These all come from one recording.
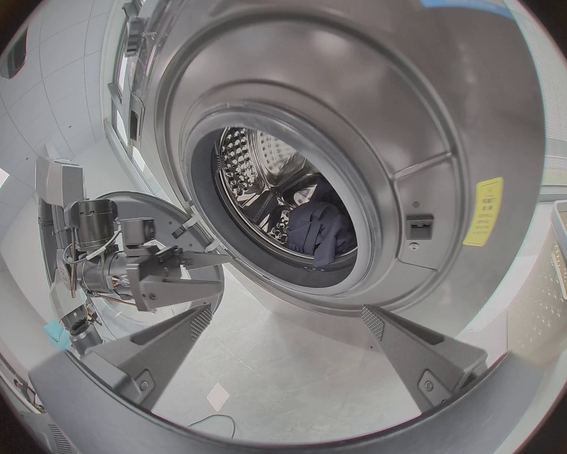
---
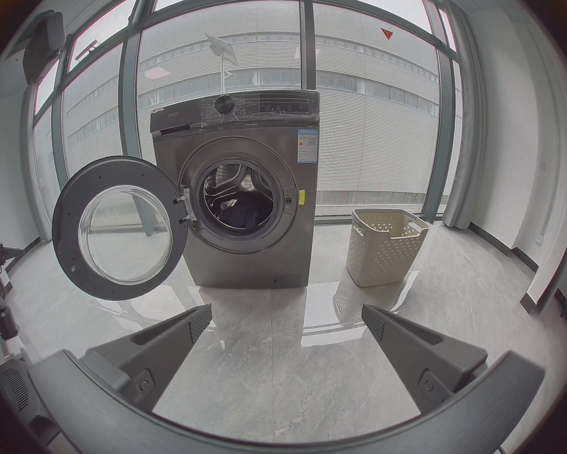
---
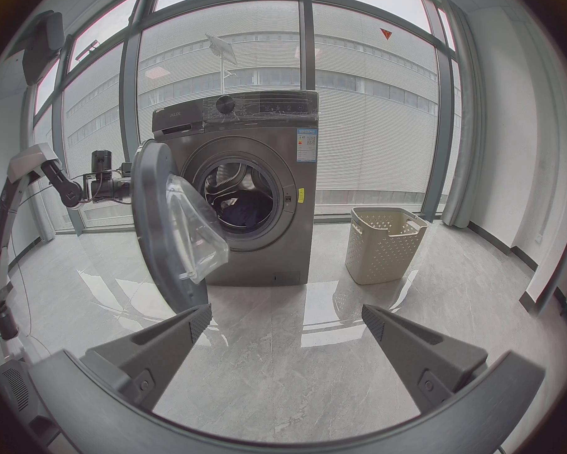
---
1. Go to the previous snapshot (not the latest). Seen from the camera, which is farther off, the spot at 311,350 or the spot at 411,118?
the spot at 411,118
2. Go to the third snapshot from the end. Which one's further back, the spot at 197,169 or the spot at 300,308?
the spot at 300,308
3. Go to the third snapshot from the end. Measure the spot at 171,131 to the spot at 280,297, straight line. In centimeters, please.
41.7 centimetres
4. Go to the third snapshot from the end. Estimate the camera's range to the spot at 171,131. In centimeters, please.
18.8 centimetres
